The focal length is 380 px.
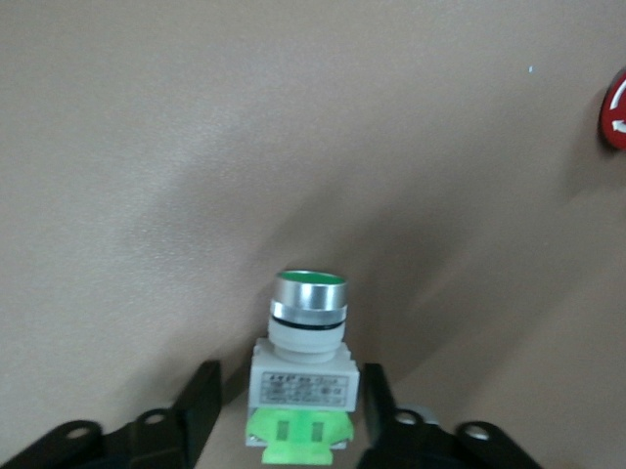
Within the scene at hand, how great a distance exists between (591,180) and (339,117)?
0.12 meters

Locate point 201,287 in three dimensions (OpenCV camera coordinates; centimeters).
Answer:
(-4.6, 2.0, 15.4)

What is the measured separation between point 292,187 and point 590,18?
144mm

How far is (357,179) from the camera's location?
15.5cm

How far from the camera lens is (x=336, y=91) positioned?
15.0cm

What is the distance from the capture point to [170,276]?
15.2 centimetres

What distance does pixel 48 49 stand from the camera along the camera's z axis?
138 millimetres

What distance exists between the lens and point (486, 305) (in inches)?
6.62

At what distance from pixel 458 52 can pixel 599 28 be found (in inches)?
2.49

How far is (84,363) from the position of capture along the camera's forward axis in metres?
0.15

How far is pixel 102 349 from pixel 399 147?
0.15 metres

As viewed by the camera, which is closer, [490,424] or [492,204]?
[490,424]

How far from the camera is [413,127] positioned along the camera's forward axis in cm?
15.5

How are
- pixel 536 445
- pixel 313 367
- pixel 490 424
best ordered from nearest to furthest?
pixel 490 424
pixel 313 367
pixel 536 445

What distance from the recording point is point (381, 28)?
150mm

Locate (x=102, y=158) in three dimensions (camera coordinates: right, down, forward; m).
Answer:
(-0.082, -0.031, 0.145)

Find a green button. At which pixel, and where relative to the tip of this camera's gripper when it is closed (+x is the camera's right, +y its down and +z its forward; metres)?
(301,375), offset (0.005, -0.015, -0.033)

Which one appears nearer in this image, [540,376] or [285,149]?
[285,149]
